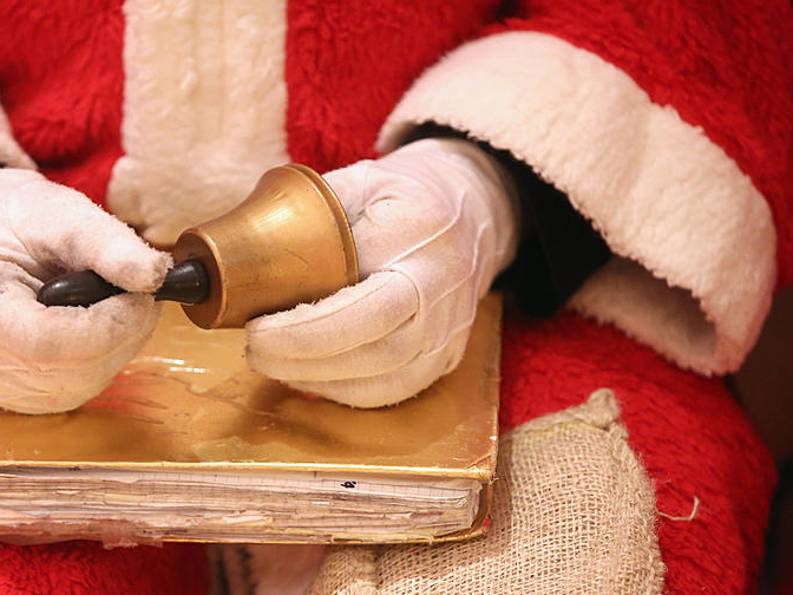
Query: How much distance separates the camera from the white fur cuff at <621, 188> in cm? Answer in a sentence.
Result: It's about 76.5 cm away.
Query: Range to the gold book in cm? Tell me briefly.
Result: About 70.5 cm.
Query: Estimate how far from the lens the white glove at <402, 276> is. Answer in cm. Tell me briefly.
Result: 69.3 cm.
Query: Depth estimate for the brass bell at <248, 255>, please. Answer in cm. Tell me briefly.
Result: Approximately 66.8 cm.
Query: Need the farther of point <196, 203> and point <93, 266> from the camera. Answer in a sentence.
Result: I think point <196, 203>.
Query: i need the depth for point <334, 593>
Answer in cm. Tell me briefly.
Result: 71.2 cm from the camera.
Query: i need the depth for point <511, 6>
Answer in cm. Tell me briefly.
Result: Roughly 84.6 cm.
